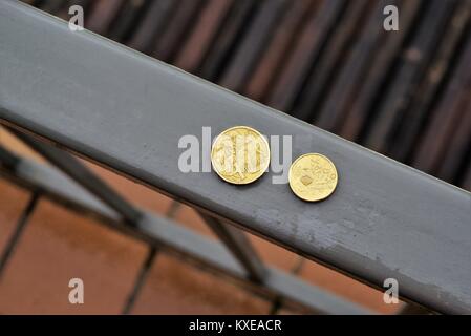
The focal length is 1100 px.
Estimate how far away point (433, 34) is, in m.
0.546
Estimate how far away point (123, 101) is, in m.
0.476
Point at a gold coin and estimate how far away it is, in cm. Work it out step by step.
Location: (240, 154)
Opposite edges: (212, 164), (268, 146)
Span in the image = √((268 − 212)² + (164 − 146)²) = 59 px
True span ≈ 2.5 cm
Depth = focal length × true span / span in the image = 1100 × 2.5 / 59 = 46.6 cm
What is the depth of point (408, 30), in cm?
54.8
